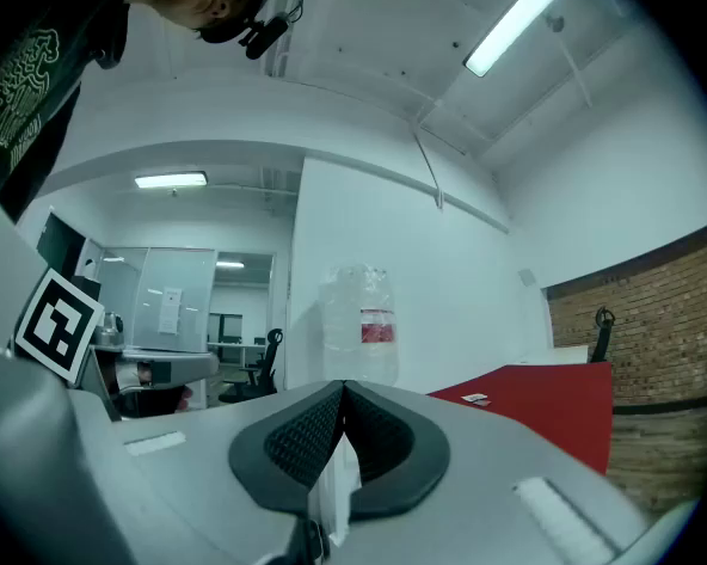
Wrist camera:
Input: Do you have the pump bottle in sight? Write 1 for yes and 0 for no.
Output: 0
Input: Need to know the nearer one: the point at x=256, y=170 or the point at x=369, y=154.
Output: The point at x=369, y=154
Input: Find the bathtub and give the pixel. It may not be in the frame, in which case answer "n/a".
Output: n/a
Input: Let me know the depth of the bottle at x=362, y=319. I need it in m. It may not be in the frame, in which case answer "n/a".
Output: About 0.51 m
